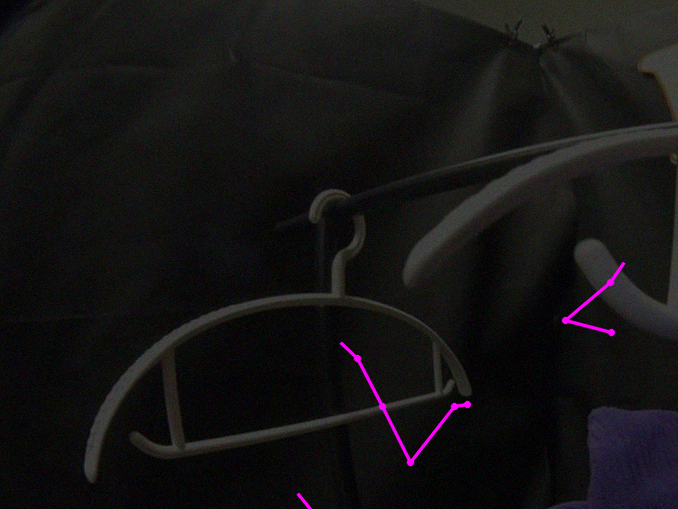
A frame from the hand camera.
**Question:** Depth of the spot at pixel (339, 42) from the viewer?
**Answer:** 66.5 cm

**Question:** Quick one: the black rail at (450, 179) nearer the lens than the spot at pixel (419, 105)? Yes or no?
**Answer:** Yes

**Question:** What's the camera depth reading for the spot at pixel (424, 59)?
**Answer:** 74.3 cm

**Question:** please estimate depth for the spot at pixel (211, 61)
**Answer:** 55.4 cm

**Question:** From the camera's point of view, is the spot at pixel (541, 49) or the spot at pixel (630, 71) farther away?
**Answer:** The spot at pixel (541, 49)

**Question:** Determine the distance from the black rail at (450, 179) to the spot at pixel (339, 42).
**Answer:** 55.8 cm

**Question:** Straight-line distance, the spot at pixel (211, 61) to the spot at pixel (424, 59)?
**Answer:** 40.3 cm

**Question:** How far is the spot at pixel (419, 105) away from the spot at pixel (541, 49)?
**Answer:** 57.7 cm

